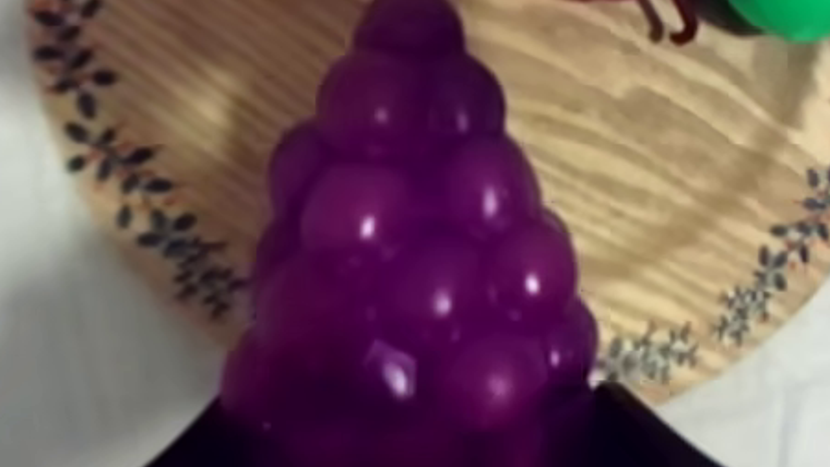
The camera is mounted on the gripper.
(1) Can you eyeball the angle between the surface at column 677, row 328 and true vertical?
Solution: 82 deg
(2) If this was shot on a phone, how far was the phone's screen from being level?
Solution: 13 deg
